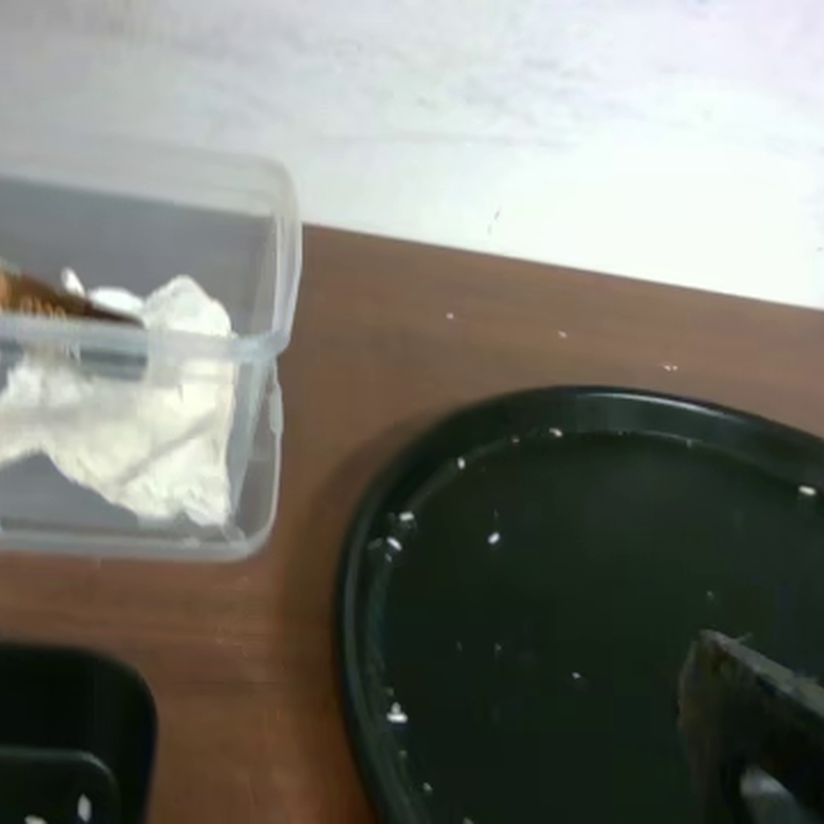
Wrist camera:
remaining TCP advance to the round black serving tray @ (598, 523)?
22.6 centimetres

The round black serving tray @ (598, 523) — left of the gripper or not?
no

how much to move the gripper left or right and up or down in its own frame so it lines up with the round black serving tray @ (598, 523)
13.2 centimetres to the right, then 13.0 centimetres down

